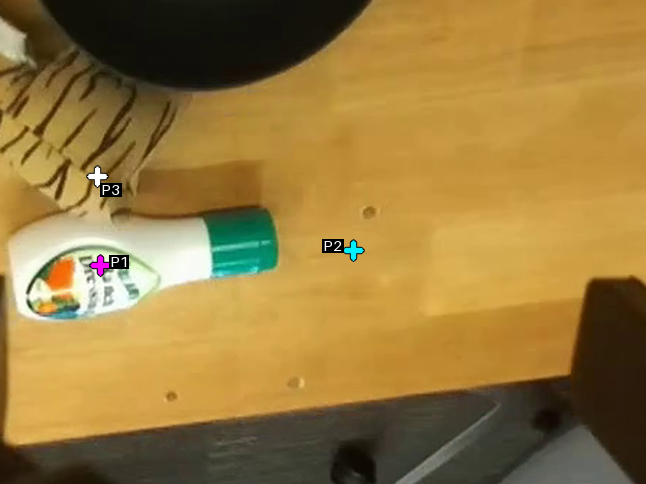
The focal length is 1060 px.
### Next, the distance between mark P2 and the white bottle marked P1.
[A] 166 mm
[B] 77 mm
[A]

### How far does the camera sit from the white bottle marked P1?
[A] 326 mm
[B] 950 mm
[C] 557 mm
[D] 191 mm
[C]

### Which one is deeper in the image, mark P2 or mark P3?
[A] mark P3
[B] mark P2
[B]

